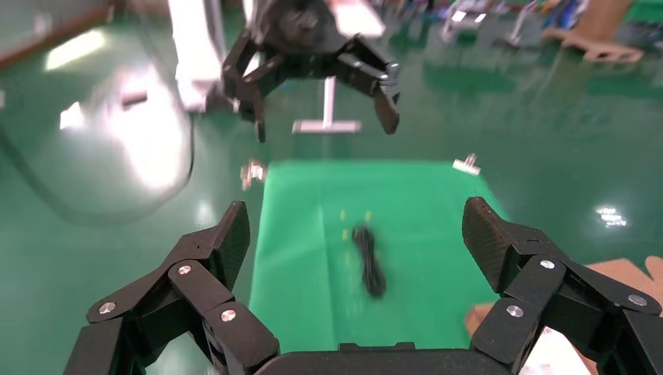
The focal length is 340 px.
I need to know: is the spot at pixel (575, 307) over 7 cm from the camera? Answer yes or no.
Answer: yes
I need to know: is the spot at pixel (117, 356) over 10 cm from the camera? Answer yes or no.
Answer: no
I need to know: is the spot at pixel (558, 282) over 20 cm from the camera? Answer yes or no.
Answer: no
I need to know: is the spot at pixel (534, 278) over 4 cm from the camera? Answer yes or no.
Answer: yes
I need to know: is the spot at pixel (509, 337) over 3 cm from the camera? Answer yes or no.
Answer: yes
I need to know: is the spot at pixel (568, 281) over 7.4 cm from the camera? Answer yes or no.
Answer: yes
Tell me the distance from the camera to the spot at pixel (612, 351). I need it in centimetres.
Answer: 8.5 cm
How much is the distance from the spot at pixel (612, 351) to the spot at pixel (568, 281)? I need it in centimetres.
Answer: 2.0 cm
